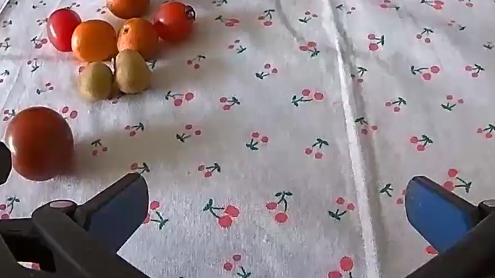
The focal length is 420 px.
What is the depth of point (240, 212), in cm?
20.1
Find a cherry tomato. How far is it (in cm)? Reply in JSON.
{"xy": [173, 20], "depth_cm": 28.2}
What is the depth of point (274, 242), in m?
0.189
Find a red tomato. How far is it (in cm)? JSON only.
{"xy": [63, 20], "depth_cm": 28.0}
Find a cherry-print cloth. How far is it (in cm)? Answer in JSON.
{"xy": [359, 55], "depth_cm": 27.3}
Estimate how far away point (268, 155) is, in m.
0.224
